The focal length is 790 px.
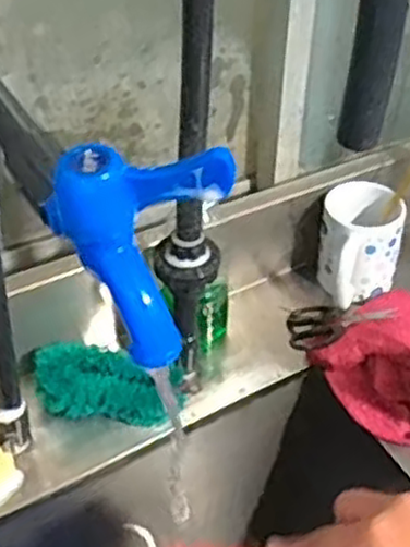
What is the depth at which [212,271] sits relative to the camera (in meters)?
0.630

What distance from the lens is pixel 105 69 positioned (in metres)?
0.748

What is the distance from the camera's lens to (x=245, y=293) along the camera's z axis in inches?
32.03

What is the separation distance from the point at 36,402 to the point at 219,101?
35.0 centimetres

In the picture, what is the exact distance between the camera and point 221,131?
33.35 inches

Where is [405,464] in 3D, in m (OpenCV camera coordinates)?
(0.168, 0.159, 0.668)

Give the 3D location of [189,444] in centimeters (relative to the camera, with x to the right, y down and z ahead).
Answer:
(-1.2, 15.9, 77.9)

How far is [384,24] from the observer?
0.305m

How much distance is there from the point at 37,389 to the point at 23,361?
0.087 ft

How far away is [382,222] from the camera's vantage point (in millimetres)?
764

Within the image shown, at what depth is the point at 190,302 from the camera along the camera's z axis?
666mm

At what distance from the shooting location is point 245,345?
773 mm

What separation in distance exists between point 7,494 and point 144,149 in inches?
13.71

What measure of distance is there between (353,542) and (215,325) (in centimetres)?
34.4

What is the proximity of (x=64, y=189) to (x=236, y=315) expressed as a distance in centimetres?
51.9

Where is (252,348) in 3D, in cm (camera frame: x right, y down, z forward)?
(4.7, 7.0, 77.1)

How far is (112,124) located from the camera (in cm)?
78.5
